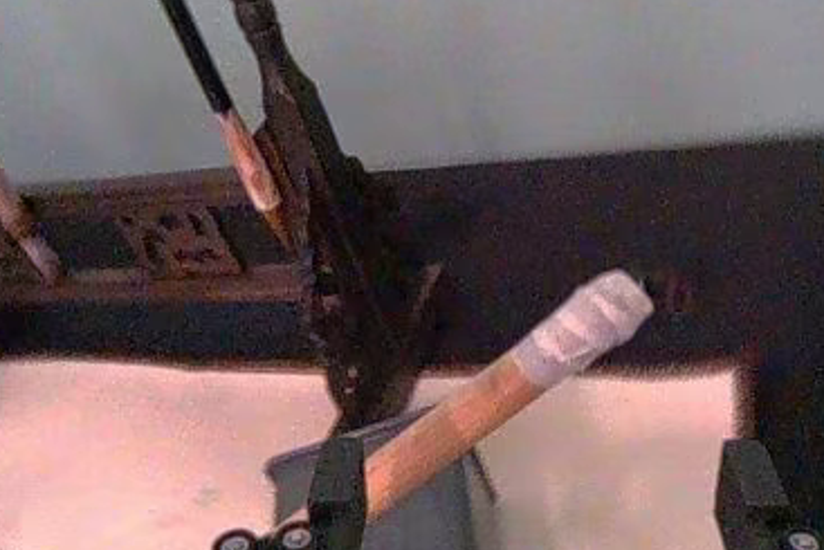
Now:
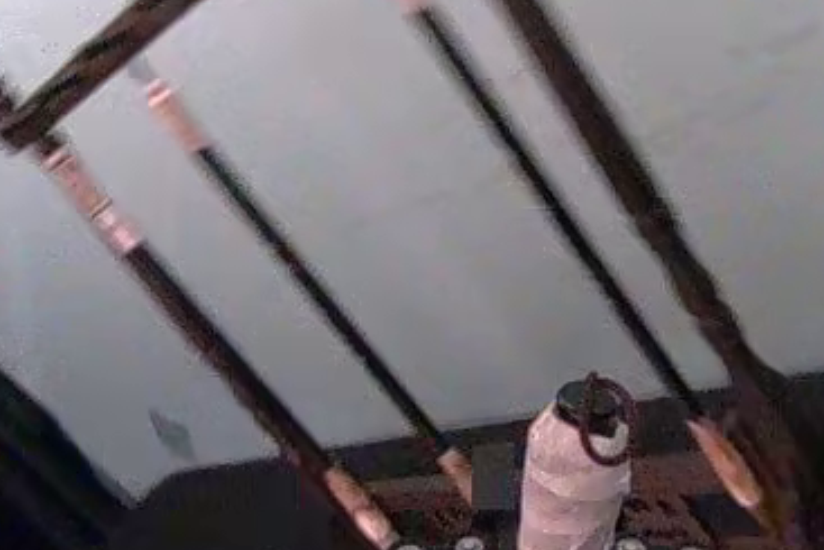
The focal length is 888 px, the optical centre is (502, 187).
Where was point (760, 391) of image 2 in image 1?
[287, 91]
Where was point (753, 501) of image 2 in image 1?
[269, 206]
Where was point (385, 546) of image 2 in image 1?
out of view
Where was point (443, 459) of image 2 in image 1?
out of view
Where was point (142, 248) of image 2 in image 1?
out of view
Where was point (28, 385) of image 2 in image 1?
out of view
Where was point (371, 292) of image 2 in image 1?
out of view
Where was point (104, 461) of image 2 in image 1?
out of view
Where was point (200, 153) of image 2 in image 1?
out of view
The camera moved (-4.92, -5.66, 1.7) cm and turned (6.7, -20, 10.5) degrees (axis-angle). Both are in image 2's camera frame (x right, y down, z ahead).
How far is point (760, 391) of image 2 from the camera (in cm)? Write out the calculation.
In image 1: (287, 91)
Lens distortion: small
Without the rotation = (287, 91) rotated by (-6.7, 20, -10.5) degrees = (596, 208)
Shift in y = 208 - 391 = -183 px
Pixels from centre = 208 - 187 = 21 px
Depth = (focal length × move down - pixels from centre × move ahead) / shift = (888 × (-5.66) - 21 × 1.7) / (-183) = (-5026.08 - 35.7) / (-183) = -5061.78 / (-183) = 27.7 cm
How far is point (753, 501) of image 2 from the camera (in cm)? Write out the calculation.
In image 1: (269, 206)
Lens distortion: small
Without the rotation = (269, 206) rotated by (-6.7, 20, -10.5) degrees = (599, 322)
Shift in y = 322 - 501 = -179 px
Pixels from centre = 322 - 187 = 135 px
Depth = (focal length × move down - pixels from centre × move ahead) / shift = (888 × (-5.66) - 135 × 1.7) / (-179) = (-5026.08 - 229.5) / (-179) = -5255.58 / (-179) = 29.4 cm
